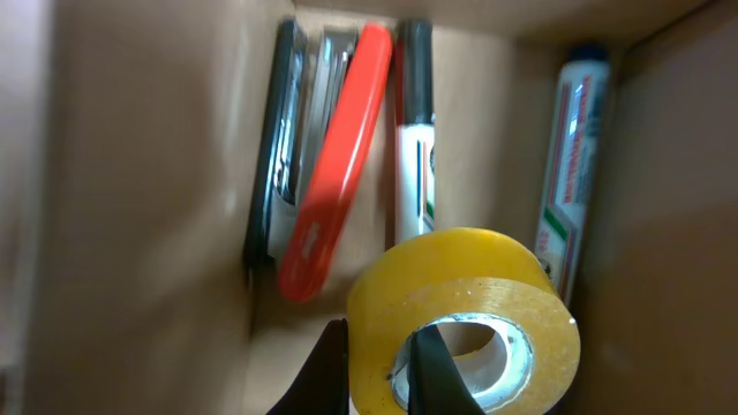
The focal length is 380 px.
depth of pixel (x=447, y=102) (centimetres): 14.8
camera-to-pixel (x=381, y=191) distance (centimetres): 15.1
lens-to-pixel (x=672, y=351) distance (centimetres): 10.3
